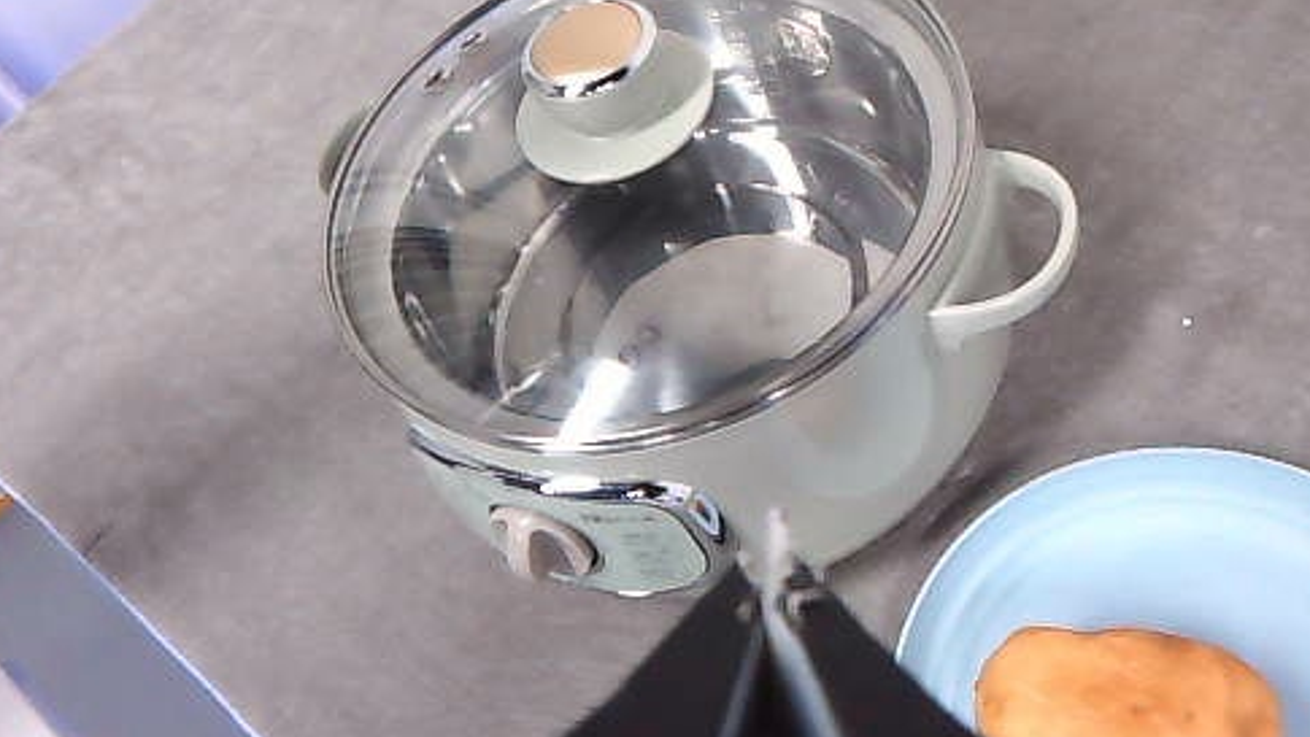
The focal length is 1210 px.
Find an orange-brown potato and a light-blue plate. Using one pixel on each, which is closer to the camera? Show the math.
Orange-brown potato: at (1135, 722), depth ≈ 37.0 cm
Light-blue plate: at (1254, 557), depth ≈ 43.8 cm
Compare the depths: 37.0 < 43.8
Answer: orange-brown potato
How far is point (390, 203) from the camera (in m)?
0.47
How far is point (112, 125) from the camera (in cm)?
75.7
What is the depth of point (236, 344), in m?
0.63
